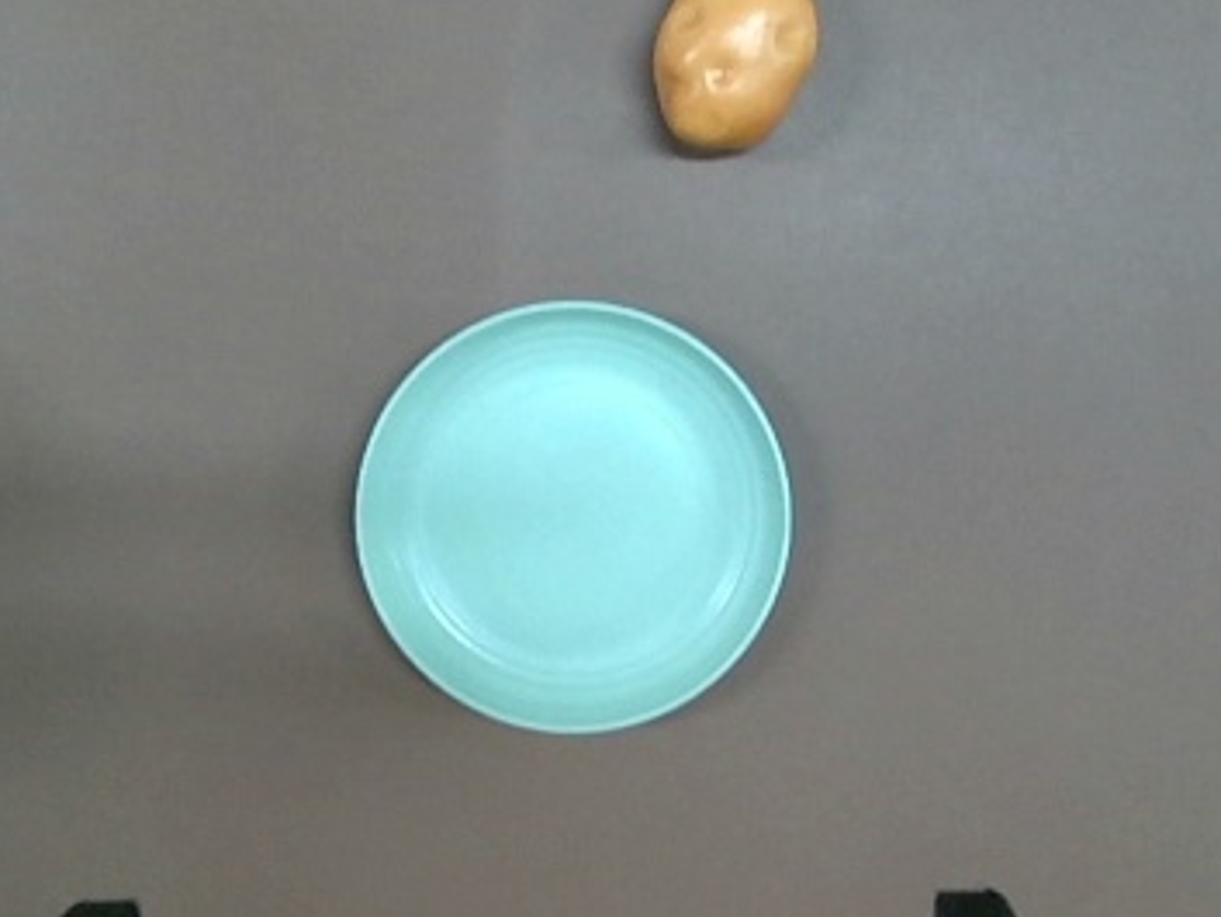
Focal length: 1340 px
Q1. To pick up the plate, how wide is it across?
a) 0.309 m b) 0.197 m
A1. b

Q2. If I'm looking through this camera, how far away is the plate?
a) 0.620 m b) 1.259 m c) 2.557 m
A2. a

